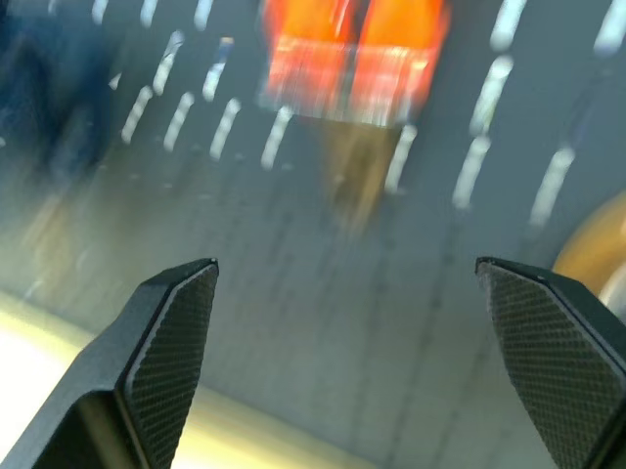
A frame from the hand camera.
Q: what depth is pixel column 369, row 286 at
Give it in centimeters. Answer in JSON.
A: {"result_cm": 17.2}
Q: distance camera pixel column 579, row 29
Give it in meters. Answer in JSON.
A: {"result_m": 0.113}
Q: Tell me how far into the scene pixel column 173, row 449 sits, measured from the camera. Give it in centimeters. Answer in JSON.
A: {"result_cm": 7.1}
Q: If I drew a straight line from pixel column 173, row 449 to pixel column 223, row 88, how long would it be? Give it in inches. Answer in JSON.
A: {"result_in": 5.4}
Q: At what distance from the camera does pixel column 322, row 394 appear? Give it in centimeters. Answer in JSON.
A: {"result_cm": 21.3}
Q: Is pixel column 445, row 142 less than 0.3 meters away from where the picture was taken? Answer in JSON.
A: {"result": true}
